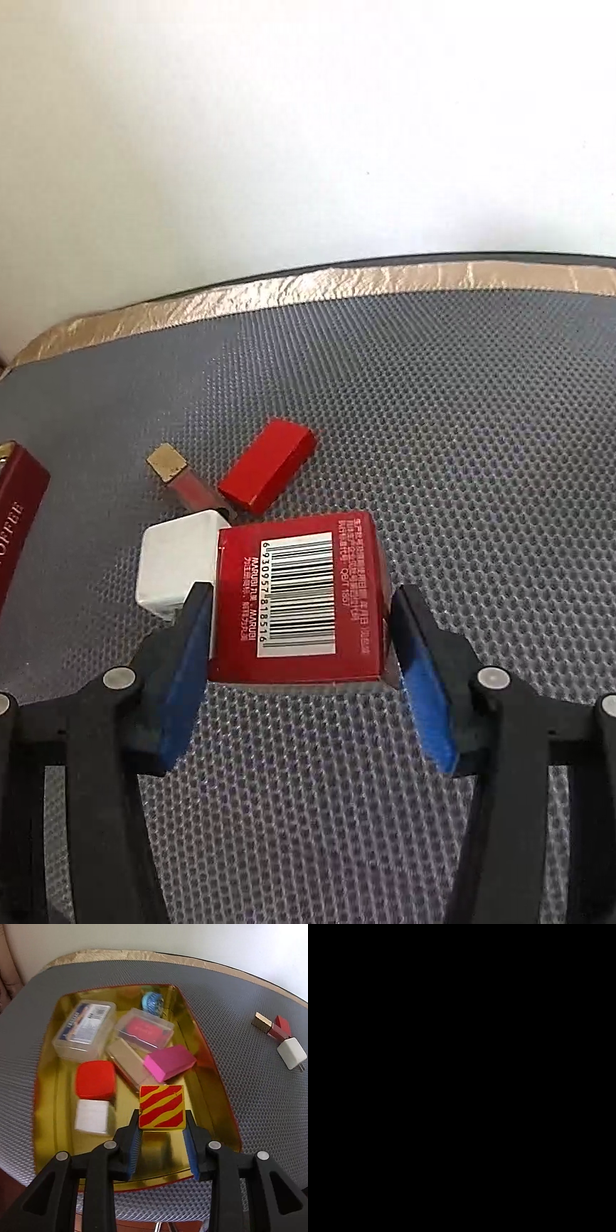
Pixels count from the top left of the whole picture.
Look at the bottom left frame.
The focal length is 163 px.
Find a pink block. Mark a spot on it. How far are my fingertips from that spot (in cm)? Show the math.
Where the fingertips would meet: at (161, 1112), depth ≈ 13.1 cm
Pink block: at (169, 1063), depth ≈ 16.6 cm
Ahead = object depth - fingertip depth = 16.6 - 13.1 = 3.5 cm
Right of the fingertips ≈ 0.8 cm
Down from the fingertips ≈ -4.2 cm
Distance = sqrt(ahead^2 + right^2 + down^2) = sqrt(3.5^2 + 0.8^2 + (-4.2)^2) = 5.5 cm
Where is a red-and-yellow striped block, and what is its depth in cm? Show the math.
Location: (162, 1107)
Edges: (139, 1108), (184, 1107)
Span in pixels = sqrt((184 - 139)^2 + (1108 - 1107)^2) = 45 px
Real span ≈ 2.9 cm
Depth = focal length * real span / span in pixels = 163 * 2.9 / 45 = 10.5 cm
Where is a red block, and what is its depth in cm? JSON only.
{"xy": [96, 1080], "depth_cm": 16.1}
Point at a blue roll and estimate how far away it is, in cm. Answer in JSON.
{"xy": [152, 1002], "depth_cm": 20.4}
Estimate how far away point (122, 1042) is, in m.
0.185
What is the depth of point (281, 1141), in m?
0.163
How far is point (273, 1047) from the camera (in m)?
0.245
